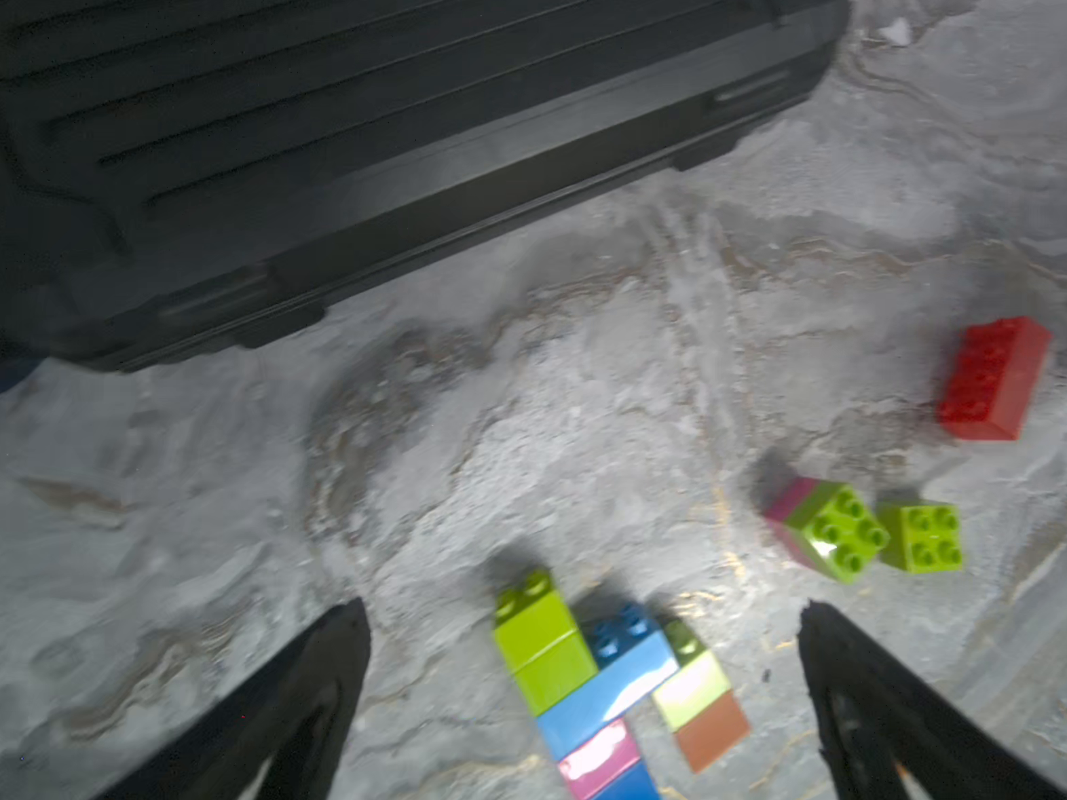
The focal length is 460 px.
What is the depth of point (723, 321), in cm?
25.9
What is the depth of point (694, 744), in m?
0.201
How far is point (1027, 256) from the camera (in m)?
0.292
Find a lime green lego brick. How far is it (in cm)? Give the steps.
Position in the image: (689, 691)
Opposite edges: (657, 688), (709, 650)
Span in the image = sqrt((709 - 657)**2 + (688 - 650)**2) = 64 px
Real span ~ 2.8 cm
Distance = focal length * real span / span in the image = 460 * 2.8 / 64 = 20.1 cm
